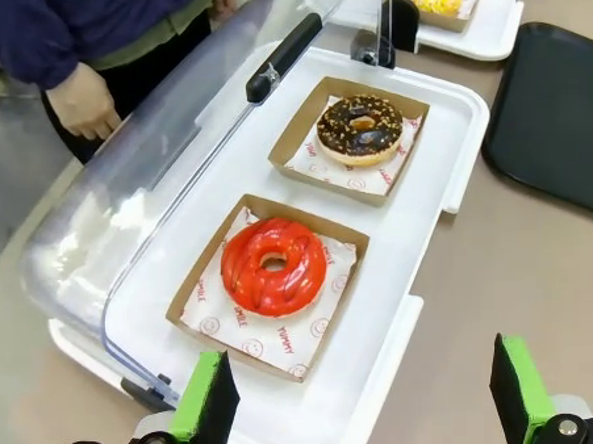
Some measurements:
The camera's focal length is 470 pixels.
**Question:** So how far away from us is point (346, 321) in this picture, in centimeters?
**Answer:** About 40.6 cm.

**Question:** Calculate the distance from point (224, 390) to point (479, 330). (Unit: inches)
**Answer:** I get 12.9 in.

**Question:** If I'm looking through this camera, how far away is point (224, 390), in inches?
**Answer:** It's about 5.0 in away.

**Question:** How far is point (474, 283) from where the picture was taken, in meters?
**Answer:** I'd estimate 0.419 m.

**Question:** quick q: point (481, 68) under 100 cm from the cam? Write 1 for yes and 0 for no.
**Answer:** 1

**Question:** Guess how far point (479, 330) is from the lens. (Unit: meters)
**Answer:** It's 0.393 m away.

